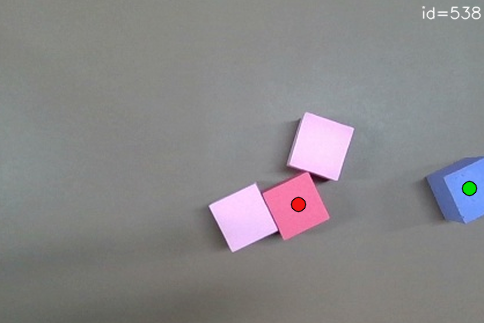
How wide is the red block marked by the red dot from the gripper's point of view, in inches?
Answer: 2.3 inches
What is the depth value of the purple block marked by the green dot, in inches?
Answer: 20.3 inches
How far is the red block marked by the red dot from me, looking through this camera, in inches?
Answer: 20.1 inches
